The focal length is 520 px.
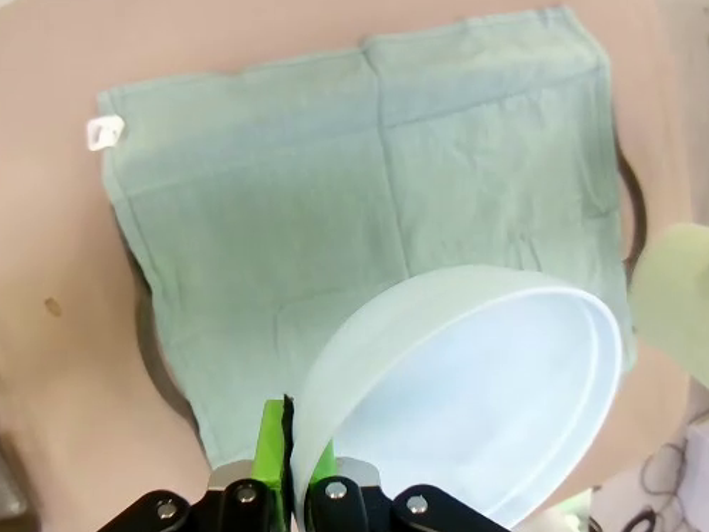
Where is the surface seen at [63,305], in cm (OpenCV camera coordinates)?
(-22.2, 2.8, 35.1)

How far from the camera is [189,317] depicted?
0.356 meters

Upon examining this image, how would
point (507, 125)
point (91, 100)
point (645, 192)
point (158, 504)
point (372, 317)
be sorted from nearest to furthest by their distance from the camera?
point (158, 504)
point (372, 317)
point (91, 100)
point (507, 125)
point (645, 192)

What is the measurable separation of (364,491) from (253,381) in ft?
0.932

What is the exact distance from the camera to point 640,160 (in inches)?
16.83

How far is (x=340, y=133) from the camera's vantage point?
358 mm

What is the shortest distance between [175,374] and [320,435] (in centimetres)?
27.4

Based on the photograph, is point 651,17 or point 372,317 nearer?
point 372,317

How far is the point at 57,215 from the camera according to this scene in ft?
1.110

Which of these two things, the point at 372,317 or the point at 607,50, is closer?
the point at 372,317

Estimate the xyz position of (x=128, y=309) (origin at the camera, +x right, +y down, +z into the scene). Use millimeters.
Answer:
(-170, 32, 364)

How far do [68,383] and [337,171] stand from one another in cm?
27.0

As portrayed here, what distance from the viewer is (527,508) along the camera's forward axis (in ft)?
0.582

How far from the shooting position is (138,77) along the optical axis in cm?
33.2

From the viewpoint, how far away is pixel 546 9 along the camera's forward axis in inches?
15.01

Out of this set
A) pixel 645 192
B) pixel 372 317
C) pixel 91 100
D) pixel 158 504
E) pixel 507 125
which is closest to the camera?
pixel 158 504

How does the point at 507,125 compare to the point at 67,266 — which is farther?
the point at 507,125

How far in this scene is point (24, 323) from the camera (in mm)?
347

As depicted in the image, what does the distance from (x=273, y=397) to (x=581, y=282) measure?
281 millimetres

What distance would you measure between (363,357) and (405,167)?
0.270m

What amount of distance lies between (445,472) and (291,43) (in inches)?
11.92

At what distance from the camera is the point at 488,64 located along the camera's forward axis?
1.177 ft

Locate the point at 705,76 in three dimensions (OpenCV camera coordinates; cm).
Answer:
(123.2, -67.7, 143.3)
